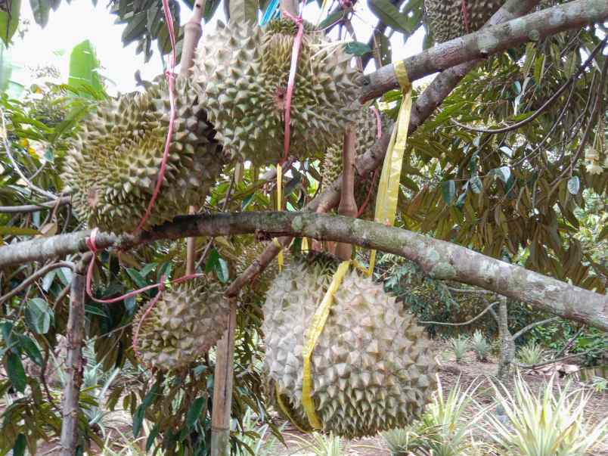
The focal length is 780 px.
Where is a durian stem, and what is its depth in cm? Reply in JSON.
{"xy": [348, 187], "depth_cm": 94.4}
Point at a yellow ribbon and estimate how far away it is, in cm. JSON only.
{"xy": [393, 160], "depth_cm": 92.5}
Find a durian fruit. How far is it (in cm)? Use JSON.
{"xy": [347, 351], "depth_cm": 87.7}
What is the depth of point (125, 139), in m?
0.928
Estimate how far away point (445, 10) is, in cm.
112.4
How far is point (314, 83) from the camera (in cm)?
89.4
